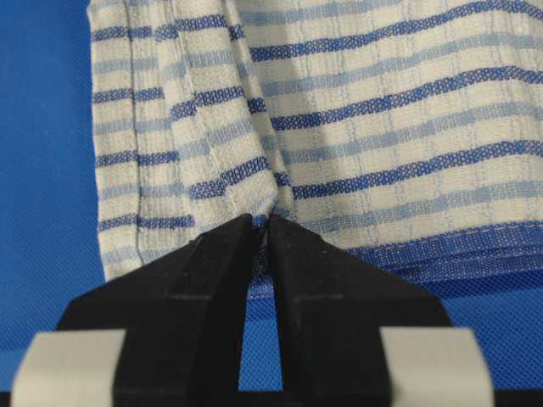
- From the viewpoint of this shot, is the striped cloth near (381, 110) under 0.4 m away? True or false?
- true
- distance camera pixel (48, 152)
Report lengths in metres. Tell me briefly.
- Its depth is about 0.231 m.
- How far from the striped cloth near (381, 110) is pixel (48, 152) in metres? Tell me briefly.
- Looks like 0.137 m.
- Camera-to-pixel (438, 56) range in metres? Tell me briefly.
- Roughly 0.190 m from the viewpoint.
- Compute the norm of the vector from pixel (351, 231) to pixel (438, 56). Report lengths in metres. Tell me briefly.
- About 0.068 m.
